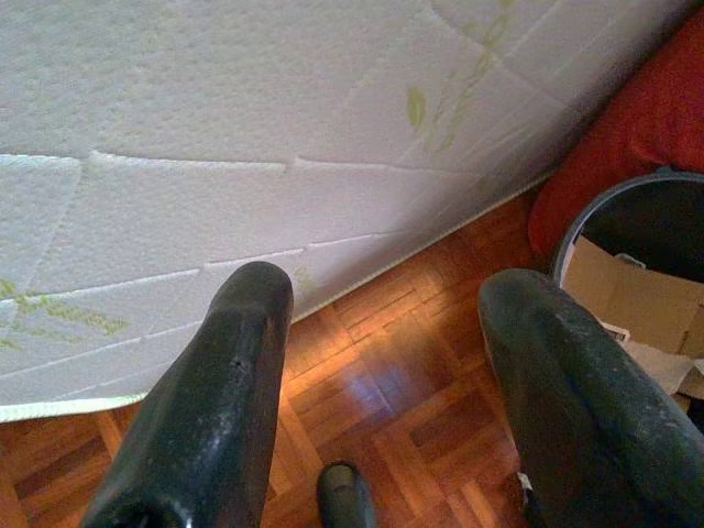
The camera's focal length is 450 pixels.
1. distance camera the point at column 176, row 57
The point at column 176, row 57 sits 13.6 centimeters from the camera.
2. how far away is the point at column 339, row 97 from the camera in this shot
The camera is separated from the point at column 339, row 97 by 19.8 centimeters.
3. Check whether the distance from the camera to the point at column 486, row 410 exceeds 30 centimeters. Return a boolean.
True
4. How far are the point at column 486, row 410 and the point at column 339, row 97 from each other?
Taking depth into account, the point at column 486, row 410 and the point at column 339, row 97 are 57.1 centimeters apart.
